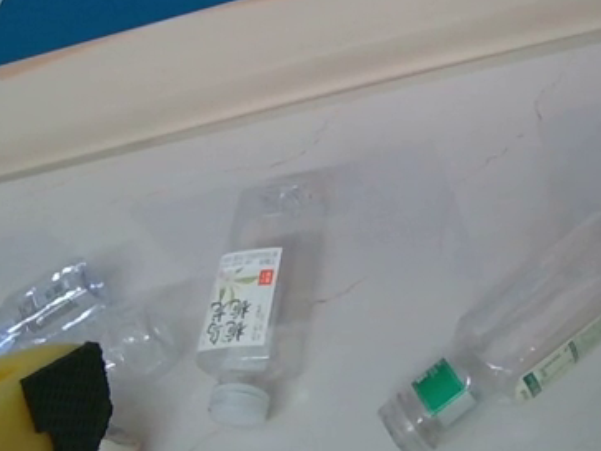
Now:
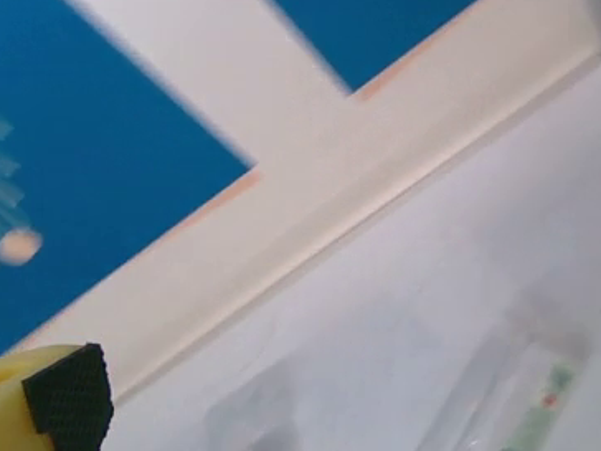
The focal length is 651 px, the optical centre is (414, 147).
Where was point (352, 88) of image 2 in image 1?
out of view
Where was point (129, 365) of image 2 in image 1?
[157, 115]
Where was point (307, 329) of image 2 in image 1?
[362, 149]
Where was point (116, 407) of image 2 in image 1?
[131, 150]
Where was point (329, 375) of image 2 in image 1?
[376, 202]
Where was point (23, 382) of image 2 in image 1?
on the gripper
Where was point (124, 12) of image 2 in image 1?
out of view
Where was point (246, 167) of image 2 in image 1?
out of view
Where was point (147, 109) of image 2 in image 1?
out of view
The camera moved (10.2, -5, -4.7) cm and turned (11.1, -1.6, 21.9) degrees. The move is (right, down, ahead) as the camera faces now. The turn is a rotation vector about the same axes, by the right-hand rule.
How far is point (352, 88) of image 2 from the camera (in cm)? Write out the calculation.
Match in image 1: out of view, so can't triangulate
Depth ≈ 65.1 cm
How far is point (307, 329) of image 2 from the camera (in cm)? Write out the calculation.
Match in image 1: (362, 149)
Lens distortion: small
With the camera's turn undone = (362, 149) rotated by (-11.1, 1.6, -21.9) degrees = (408, 290)
Parallax in x = 408 − 307 = 101 px
Pixels from centre = 408 − 414 = -6 px
Depth = (focal length × move right − pixels from centre × move ahead) ÷ parallax = (651 × 10.2 − (-6) × (-4.7)) ÷ 101 = (6640.2 − 28.2) ÷ 101 = 6612 ÷ 101 = 65.5 cm
